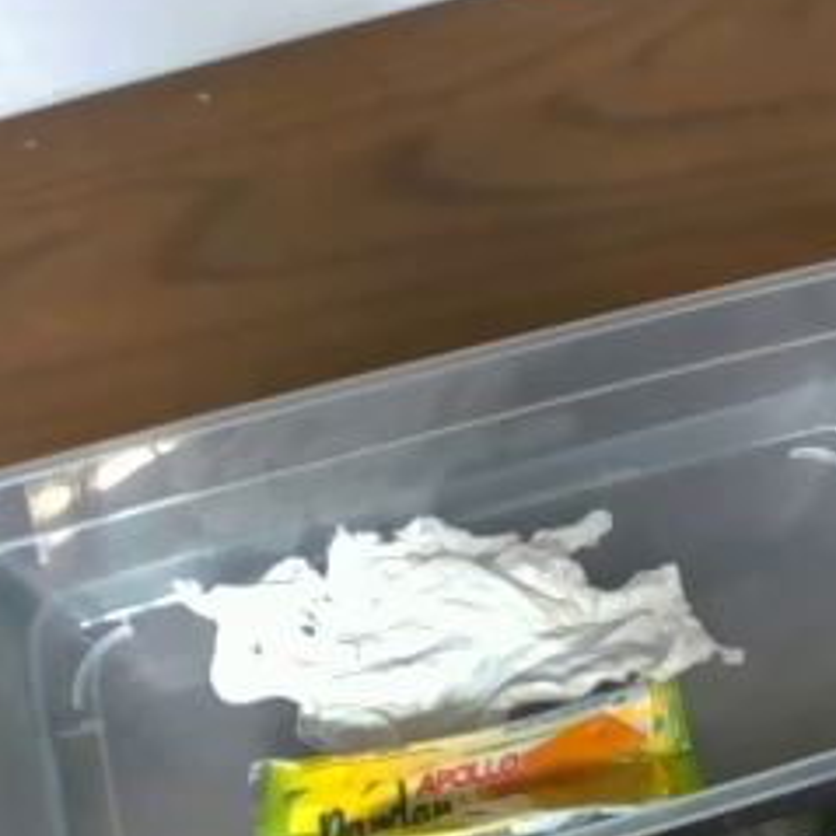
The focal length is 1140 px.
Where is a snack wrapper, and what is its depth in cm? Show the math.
Location: (596, 757)
Edge pixels: (255, 832), (687, 729)
Size in pixels = √((687 - 255)² + (832 - 729)²) = 444 px
Real size ≈ 13.4 cm
Distance from the camera = focal length · real size / size in pixels = 1140 · 13.4 / 444 = 34.4 cm
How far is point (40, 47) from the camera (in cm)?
44.9
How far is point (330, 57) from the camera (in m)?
0.483
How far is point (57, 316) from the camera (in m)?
0.436
